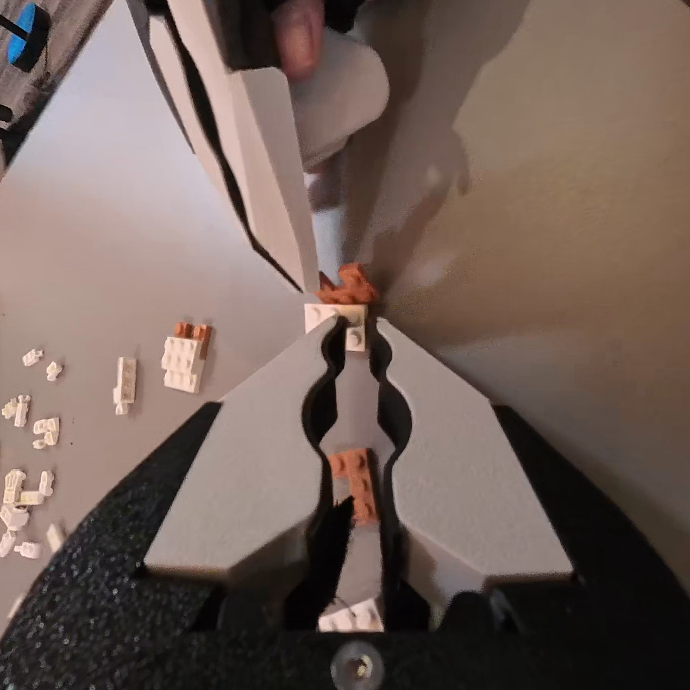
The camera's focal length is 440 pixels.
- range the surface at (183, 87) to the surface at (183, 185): 103 mm
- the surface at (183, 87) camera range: 148 mm
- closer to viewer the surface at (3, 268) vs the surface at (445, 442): the surface at (445, 442)
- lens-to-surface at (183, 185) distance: 245 mm
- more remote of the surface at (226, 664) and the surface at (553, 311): the surface at (553, 311)
